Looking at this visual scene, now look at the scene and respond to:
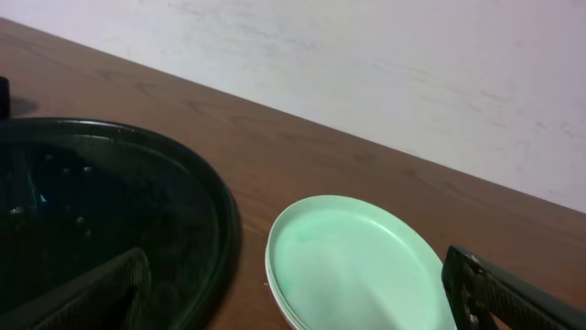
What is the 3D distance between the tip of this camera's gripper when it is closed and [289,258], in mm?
210

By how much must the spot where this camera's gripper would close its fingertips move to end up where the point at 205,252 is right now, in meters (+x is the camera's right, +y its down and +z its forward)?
(-0.080, 0.049, 0.186)

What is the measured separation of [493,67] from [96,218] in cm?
59.1

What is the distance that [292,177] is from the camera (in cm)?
43.1

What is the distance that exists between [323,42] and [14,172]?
1.539ft

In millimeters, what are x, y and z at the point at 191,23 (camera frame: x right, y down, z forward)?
(-193, -275, 579)

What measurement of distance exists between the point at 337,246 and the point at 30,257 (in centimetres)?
27.7

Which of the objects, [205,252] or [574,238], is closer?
[205,252]

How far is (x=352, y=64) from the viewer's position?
0.532m

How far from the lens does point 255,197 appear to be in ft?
1.228

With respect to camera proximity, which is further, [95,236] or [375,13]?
[375,13]

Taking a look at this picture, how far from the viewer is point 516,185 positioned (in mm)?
557

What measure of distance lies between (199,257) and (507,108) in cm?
53.9

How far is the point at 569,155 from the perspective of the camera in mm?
510

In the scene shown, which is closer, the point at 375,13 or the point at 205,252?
the point at 205,252

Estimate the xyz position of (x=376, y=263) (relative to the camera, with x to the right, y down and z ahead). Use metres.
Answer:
(0.093, 0.107, 0.317)

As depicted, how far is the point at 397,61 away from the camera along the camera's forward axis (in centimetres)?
51.1

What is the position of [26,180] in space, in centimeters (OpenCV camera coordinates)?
(-27.2, 1.7, 30.3)

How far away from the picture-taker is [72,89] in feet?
1.622

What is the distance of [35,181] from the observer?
0.304m

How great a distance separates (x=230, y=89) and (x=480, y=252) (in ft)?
1.705

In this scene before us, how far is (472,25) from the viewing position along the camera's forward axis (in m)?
0.460

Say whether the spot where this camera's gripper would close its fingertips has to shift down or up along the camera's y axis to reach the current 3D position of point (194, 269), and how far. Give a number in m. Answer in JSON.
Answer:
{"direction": "down", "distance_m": 0.059}

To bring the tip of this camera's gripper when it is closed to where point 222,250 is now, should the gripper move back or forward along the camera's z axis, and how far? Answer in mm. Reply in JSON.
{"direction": "forward", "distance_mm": 188}

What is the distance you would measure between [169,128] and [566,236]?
64.8 cm
